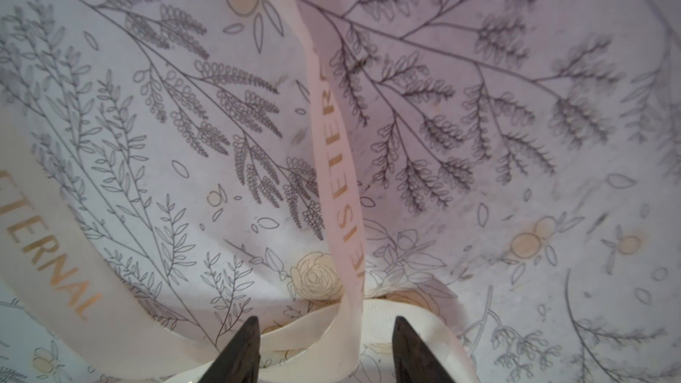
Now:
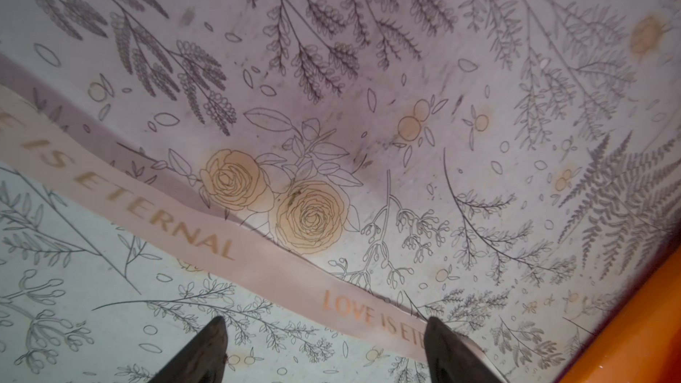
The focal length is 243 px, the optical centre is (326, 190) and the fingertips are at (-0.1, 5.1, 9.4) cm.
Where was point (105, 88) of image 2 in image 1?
[221, 196]
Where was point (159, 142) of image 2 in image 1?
[259, 242]
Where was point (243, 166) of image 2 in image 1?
[332, 267]
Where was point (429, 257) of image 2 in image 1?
[527, 379]
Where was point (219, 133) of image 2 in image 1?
[313, 237]
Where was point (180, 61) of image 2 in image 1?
[287, 174]
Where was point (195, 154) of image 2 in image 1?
[288, 254]
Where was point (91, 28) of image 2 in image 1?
[216, 147]
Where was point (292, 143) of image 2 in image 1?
[384, 251]
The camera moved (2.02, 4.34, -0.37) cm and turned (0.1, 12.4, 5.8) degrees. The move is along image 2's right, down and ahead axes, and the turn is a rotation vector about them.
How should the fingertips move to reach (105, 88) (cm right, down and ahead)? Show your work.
Same point in image 1: (221, 196)
Lens distortion: small
With the camera's turn undone = (221, 196) rotated by (-0.1, -12.4, -5.8) degrees = (152, 212)
Shift in y = 212 − 88 = 124 px
Pixels from centre = 212 − 190 = 22 px
Depth = (focal length × move down − pixels from centre × move ahead) ÷ shift = (243 × 4.34 − 22 × (-0.37)) ÷ 124 = (1054.62 − (-8.14)) ÷ 124 = 1062.76 ÷ 124 = 8.6 cm
Right of the camera ≈ -7.8 cm
Down from the camera ≈ -3.4 cm
From the fingertips = (right, down, depth) − fingertips = (-7.8, -3.4, 8.6) − (-0.1, 5.1, 9.4) = (-7.7, -8.5, -0.8) cm
If I closed now, would that point be between the fingertips? no
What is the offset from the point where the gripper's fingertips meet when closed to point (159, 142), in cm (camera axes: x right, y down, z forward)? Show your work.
Same point in image 1: (259, 242)
Lens distortion: small
With the camera's turn undone = (259, 242) rotated by (-0.1, -12.4, -5.8) degrees = (204, 257)
Shift in y = 257 − 142 = 115 px
Pixels from centre = 257 − 190 = 67 px
Depth = (focal length × move down − pixels from centre × move ahead) ÷ shift = (243 × 4.34 − 67 × (-0.37)) ÷ 115 = (1054.62 − (-24.79)) ÷ 115 = 1079.41 ÷ 115 = 9.4 cm
Right of the camera = (x − centre x) × depth ÷ focal length = (159 − 326) × 9.4 ÷ 243 = -6.5 cm
Down from the camera = (y − centre y) × depth ÷ focal length = (142 − 190) × 9.4 ÷ 243 = -1.9 cm
From the fingertips = (right, down, depth) − fingertips = (-6.5, -1.9, 9.4) − (-0.1, 5.1, 9.4) = (-6.4, -7.0, 0.0) cm
If I closed now, would that point be between the fingertips? no
